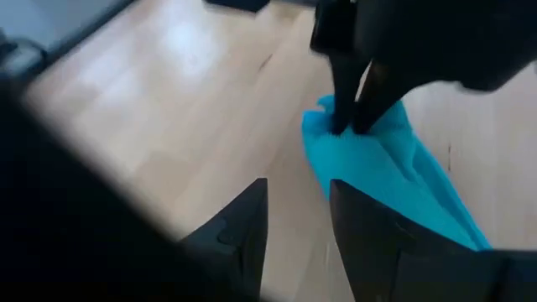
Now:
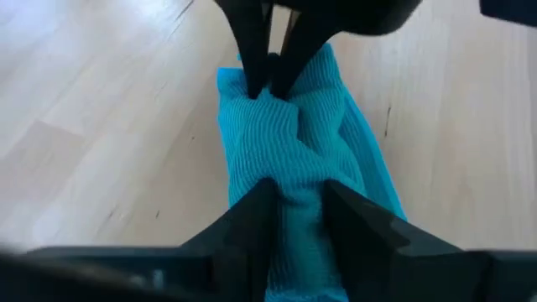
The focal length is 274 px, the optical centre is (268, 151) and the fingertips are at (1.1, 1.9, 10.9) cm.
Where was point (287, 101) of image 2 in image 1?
[367, 139]
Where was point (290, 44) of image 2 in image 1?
[374, 94]
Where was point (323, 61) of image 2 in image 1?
[396, 109]
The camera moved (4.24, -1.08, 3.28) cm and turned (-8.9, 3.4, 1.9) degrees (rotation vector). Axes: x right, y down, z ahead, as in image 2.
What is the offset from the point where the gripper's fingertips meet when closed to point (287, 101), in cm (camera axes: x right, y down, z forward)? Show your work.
In image 1: (367, 139)
Lens distortion: small
With the camera's turn undone = (367, 139) rotated by (8.9, -3.4, -1.9) degrees = (350, 93)
Parallax in x = 350 − 287 = 63 px
Pixels from centre = 350 − 268 = 82 px
Depth = (focal length × move right − pixels from centre × move ahead) ÷ parallax = (274 × 4.24 − 82 × 3.28) ÷ 63 = (1161.76 − 268.96) ÷ 63 = 892.8 ÷ 63 = 14.2 cm
Right of the camera = (x − centre x) × depth ÷ focal length = (287 − 268) × 14.2 ÷ 274 = 1.0 cm
Down from the camera = (y − centre y) × depth ÷ focal length = (101 − 151) × 14.2 ÷ 274 = -2.6 cm
From the fingertips = (right, down, depth) − fingertips = (1.0, -2.6, 14.2) − (1.1, 1.9, 10.9) = (-0.1, -4.5, 3.3) cm
Between the fingers? no
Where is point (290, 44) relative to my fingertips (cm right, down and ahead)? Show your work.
In image 1: (374, 94)
Lens distortion: small
With the camera's turn undone = (374, 94) rotated by (8.9, -3.4, -1.9) degrees = (357, 46)
Parallax in x = 357 − 290 = 67 px
Pixels from centre = 357 − 268 = 89 px
Depth = (focal length × move right − pixels from centre × move ahead) ÷ parallax = (274 × 4.24 − 89 × 3.28) ÷ 67 = (1161.76 − 291.92) ÷ 67 = 869.84 ÷ 67 = 13.0 cm
Right of the camera = (x − centre x) × depth ÷ focal length = (290 − 268) × 13.0 ÷ 274 = 1.0 cm
Down from the camera = (y − centre y) × depth ÷ focal length = (44 − 151) × 13.0 ÷ 274 = -5.1 cm
From the fingertips = (right, down, depth) − fingertips = (1.0, -5.1, 13.0) − (1.1, 1.9, 10.9) = (-0.1, -7.0, 2.1) cm
Between the fingers? no
